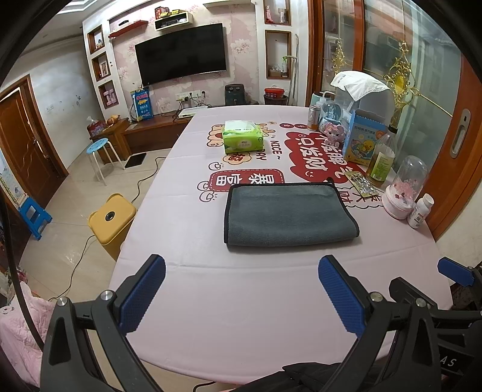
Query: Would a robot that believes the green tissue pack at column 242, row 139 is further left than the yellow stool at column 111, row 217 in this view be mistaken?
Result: Yes
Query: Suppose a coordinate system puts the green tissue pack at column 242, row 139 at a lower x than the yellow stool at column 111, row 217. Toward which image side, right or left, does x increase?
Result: Left
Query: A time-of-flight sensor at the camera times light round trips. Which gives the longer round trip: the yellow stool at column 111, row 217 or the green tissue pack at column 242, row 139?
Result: The yellow stool
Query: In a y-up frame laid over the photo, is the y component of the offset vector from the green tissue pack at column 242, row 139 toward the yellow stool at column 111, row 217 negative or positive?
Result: Negative
